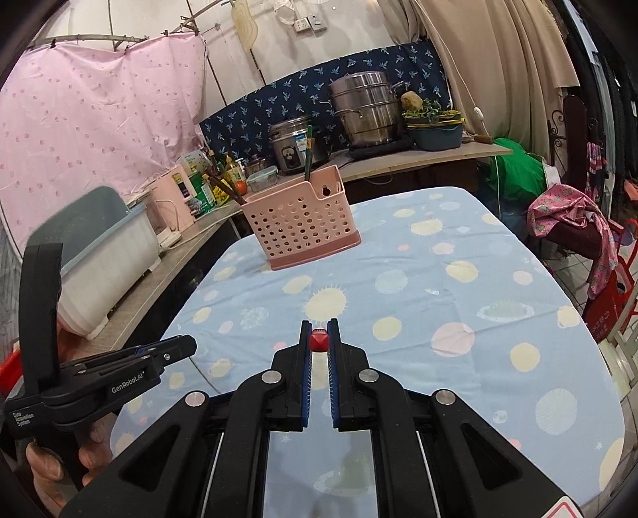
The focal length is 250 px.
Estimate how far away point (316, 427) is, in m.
0.20
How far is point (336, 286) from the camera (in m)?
0.38
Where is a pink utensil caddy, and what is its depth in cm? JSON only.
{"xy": [302, 222], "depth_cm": 43.5}
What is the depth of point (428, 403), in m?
0.07
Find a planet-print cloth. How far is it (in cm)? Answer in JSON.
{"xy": [444, 299], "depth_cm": 27.8}
